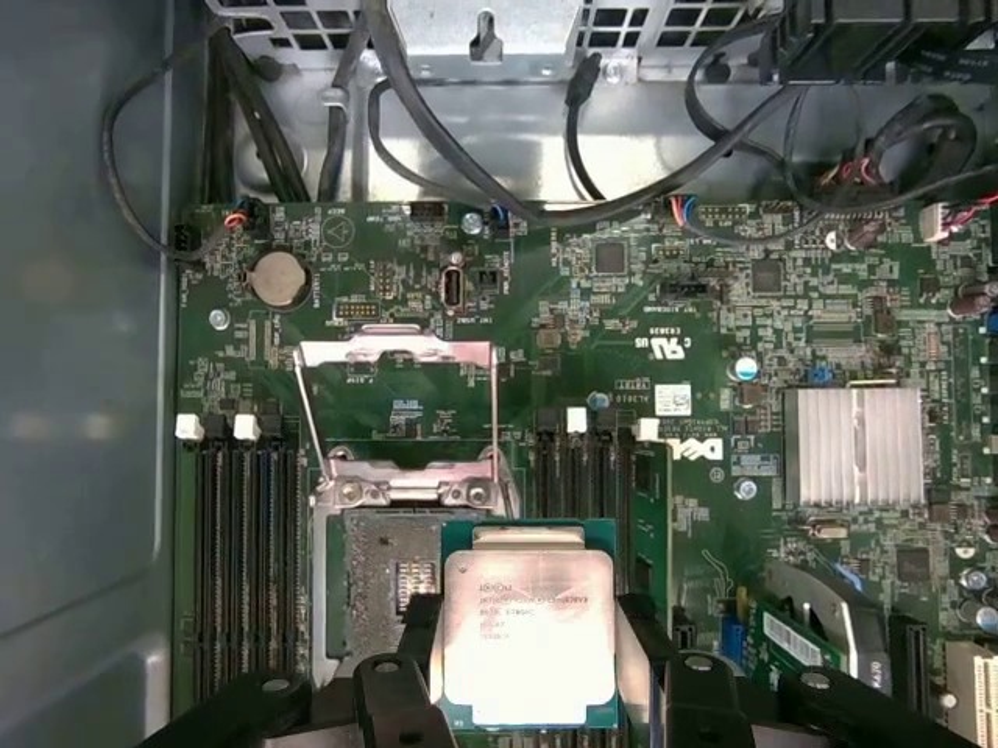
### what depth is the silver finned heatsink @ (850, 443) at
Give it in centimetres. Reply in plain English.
21.5 centimeters from the camera.

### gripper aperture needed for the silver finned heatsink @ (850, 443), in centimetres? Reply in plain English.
4.6 centimeters or so.

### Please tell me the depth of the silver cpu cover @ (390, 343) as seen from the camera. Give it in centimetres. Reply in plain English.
Approximately 22.8 centimeters.

